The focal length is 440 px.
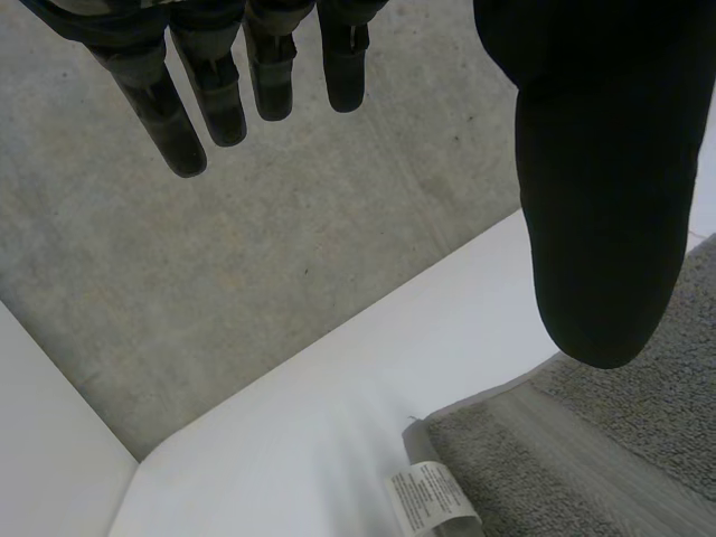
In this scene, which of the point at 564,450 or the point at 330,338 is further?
the point at 330,338

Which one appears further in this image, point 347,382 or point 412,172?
point 412,172

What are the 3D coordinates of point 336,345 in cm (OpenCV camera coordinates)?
(-3.2, 10.2, 61.7)

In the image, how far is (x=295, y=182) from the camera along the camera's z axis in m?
0.641

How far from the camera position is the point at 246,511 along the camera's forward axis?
0.372 metres

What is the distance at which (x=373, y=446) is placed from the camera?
36.2 cm

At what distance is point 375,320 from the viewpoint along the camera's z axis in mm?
622

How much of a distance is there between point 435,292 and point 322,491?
320mm

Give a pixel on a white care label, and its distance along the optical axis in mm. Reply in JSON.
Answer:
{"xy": [432, 500], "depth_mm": 271}

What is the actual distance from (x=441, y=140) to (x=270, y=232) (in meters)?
0.298

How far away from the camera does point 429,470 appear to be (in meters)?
0.295

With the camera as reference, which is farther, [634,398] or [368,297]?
[368,297]

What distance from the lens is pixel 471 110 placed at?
0.684 metres

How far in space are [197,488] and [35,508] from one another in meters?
0.148

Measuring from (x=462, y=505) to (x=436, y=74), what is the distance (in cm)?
59.9

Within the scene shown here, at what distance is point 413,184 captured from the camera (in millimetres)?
680

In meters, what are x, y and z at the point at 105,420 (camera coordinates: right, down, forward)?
(-0.366, 0.214, 0.629)

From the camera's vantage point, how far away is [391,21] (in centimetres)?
63.6
